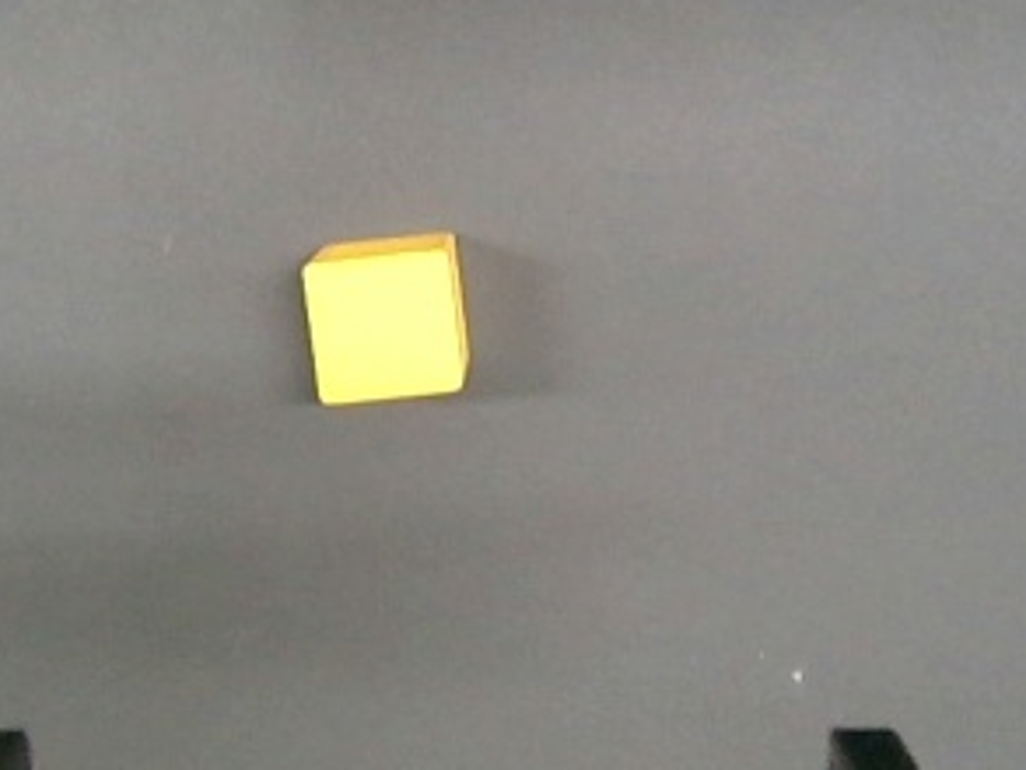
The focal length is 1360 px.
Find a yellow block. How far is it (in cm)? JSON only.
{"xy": [386, 313], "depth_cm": 46.3}
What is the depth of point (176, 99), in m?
0.504
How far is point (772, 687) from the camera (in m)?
0.536
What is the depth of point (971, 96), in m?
0.498
